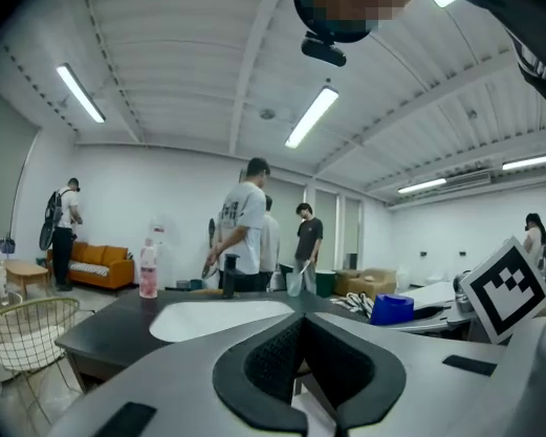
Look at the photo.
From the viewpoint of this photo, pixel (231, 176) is 3.29 metres away.
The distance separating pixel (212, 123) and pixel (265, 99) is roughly 1.02 metres.
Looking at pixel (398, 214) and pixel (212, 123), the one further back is pixel (398, 214).
